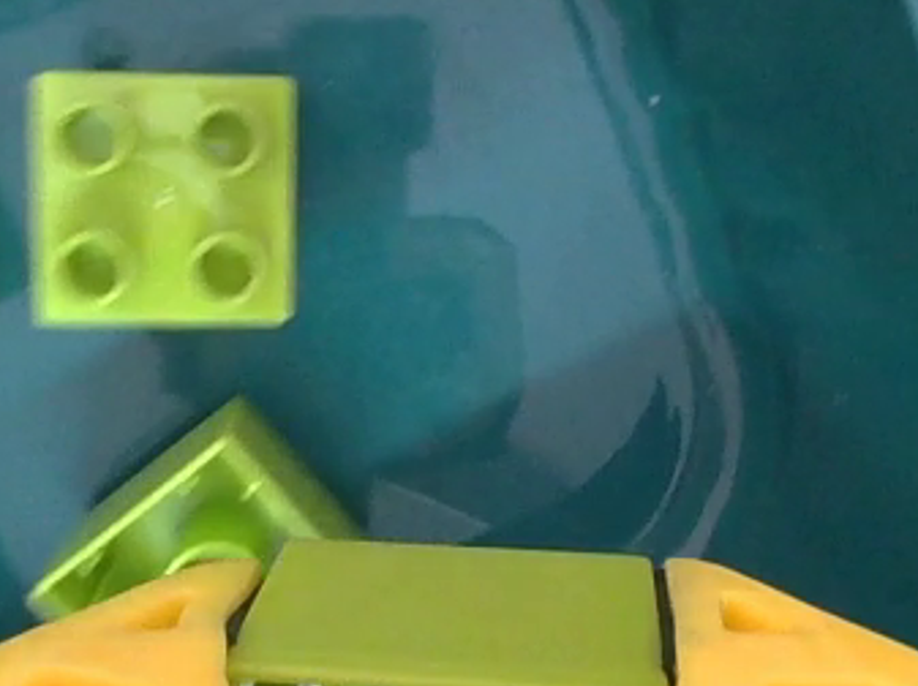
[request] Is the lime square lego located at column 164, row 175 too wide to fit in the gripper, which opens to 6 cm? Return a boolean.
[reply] False
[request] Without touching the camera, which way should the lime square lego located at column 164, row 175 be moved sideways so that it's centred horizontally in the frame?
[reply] Right
